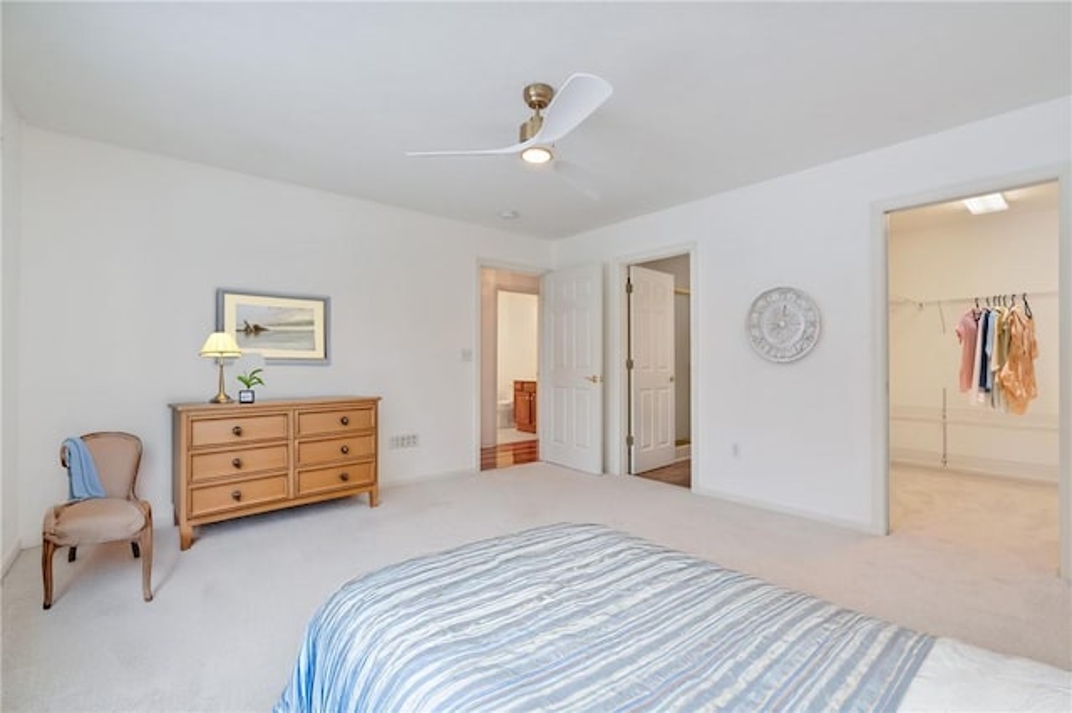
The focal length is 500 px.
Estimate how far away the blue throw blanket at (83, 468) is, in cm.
254.9
